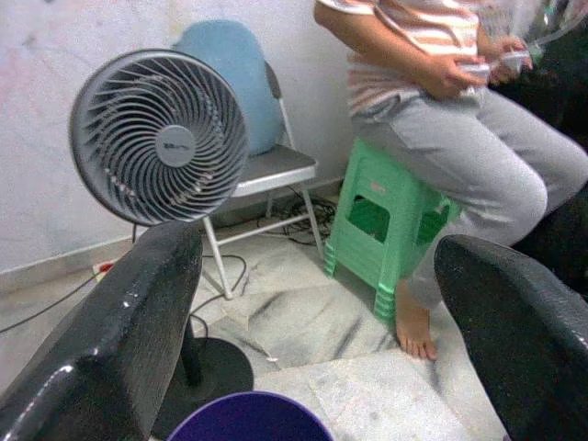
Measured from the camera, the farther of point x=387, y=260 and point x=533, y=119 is point x=387, y=260.
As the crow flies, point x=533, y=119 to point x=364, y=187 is 18.0 inches.
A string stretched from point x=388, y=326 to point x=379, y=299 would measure 3.4 inches.
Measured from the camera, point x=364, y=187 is 44.2 inches away.
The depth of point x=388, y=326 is 44.2 inches.
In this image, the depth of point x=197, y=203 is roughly 23.8 inches.
